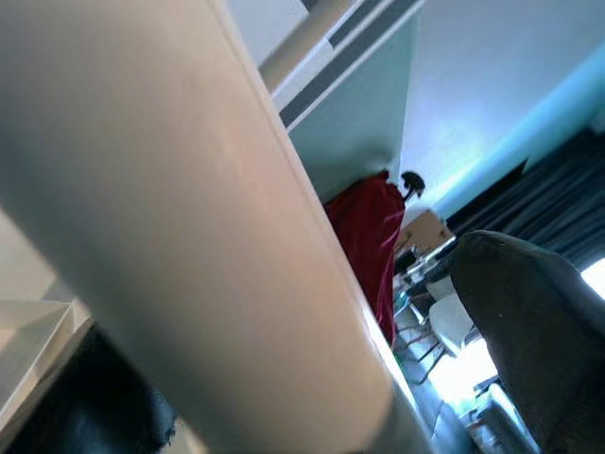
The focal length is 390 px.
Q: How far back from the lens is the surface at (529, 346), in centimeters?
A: 7
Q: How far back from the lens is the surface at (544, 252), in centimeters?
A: 7
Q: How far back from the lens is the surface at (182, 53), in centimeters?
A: 5
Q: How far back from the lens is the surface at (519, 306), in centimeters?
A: 7
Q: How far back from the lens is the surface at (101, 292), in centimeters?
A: 5
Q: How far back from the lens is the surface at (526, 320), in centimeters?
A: 7
